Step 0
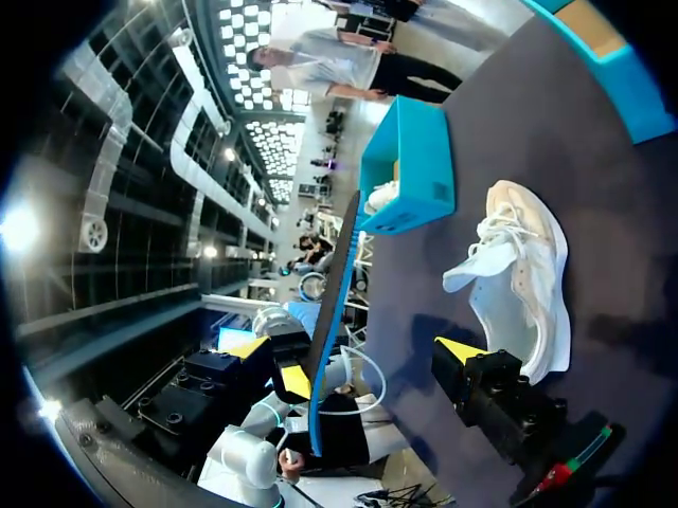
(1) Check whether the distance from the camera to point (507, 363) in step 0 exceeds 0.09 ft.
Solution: yes
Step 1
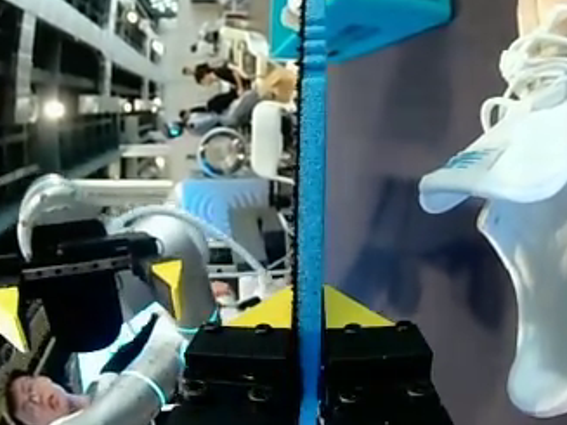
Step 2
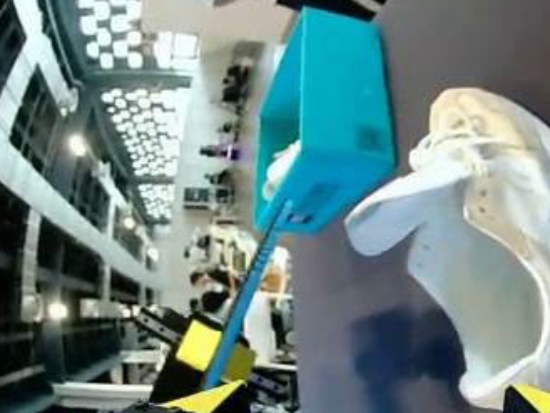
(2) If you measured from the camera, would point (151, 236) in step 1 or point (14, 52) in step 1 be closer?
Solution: point (151, 236) in step 1
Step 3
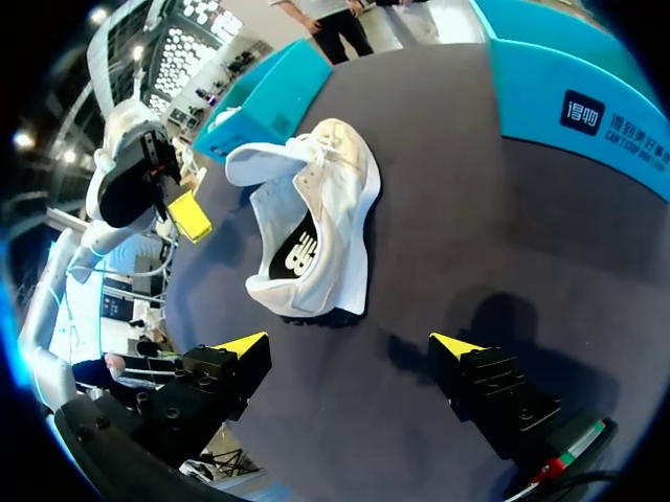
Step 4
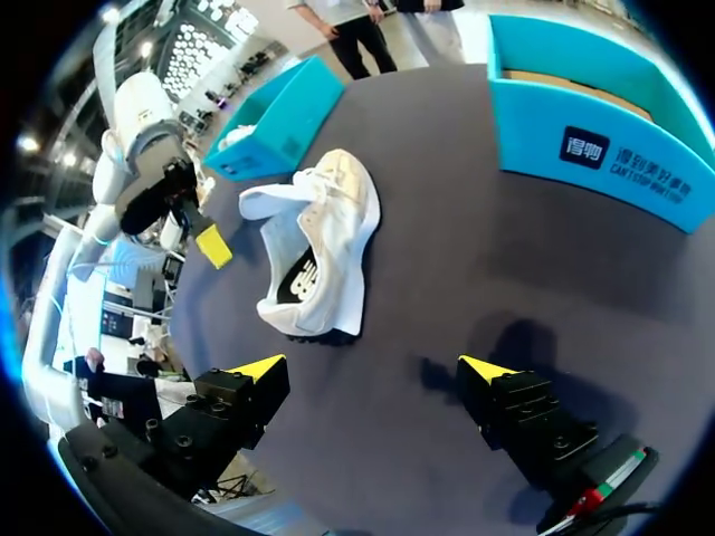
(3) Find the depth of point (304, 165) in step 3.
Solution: Close to 0.7 ft.
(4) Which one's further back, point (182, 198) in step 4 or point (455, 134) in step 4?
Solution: Point (455, 134) in step 4, I'd say.
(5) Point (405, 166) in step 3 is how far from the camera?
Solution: 0.9 ft or so.
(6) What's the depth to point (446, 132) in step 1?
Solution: It's about 1.2 ft away.
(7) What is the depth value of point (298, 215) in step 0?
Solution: Depth: 24.2 ft.
